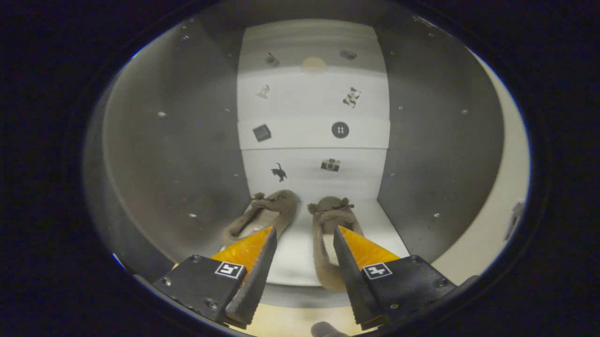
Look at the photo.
What is the range offset of the surface at (313, 164) behind the surface at (420, 122)? No need to be exact. Write numbers in words. Answer: One hundred sixty-six millimetres
Find the depth of the surface at (350, 156). No need to be exact. Write numbers in words. Answer: Three hundred forty-four millimetres
Which lies at a shorter distance from the camera: the surface at (418, 189) or the surface at (376, 164)? Answer: The surface at (418, 189)
What's nearer the camera in this picture, the open shoe cabinet @ (421, 155) or the surface at (254, 69)? Answer: The open shoe cabinet @ (421, 155)
What's the range from the camera to the surface at (206, 135)? No need to be exact. Write numbers in words. Answer: Two hundred eight millimetres
Now find how far the surface at (206, 135) is from the open shoe cabinet @ (421, 155). No need to be exact. Write numbers in words. Answer: Three hundred sixty-eight millimetres
